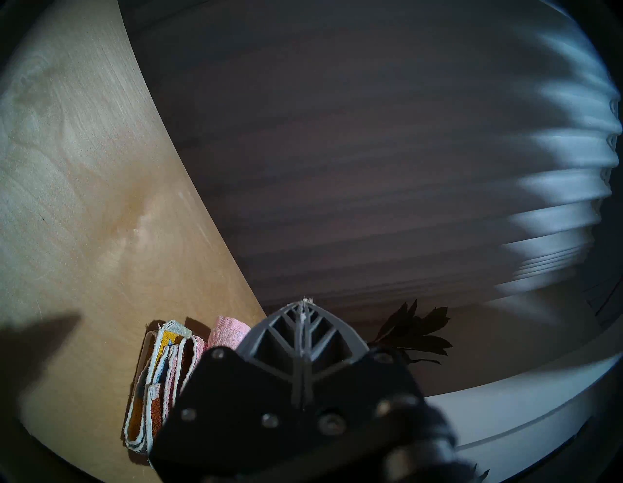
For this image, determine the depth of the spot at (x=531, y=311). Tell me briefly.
Somewhere near 145.3 centimeters.

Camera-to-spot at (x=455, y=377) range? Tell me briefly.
Estimated at 127.9 centimeters.

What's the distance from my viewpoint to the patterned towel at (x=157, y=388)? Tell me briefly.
Close to 21.9 centimeters.

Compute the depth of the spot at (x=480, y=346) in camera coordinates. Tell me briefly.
Estimated at 138.1 centimeters.

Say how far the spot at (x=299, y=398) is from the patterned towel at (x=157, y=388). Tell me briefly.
Straight line: 24.7 centimeters.

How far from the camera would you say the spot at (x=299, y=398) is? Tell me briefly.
6.3 centimeters from the camera.

